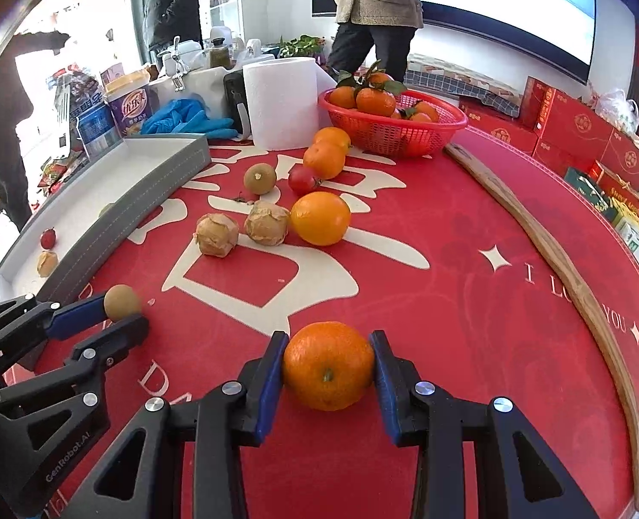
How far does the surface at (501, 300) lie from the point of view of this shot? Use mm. That's 137 millimetres.
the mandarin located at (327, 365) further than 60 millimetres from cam yes
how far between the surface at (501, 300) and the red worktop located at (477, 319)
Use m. 0.027 metres or so.
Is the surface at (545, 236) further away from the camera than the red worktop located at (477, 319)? yes
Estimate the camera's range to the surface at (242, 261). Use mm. Maybe 165 millimetres.
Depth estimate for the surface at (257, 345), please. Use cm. I'd estimate 12.8 centimetres.
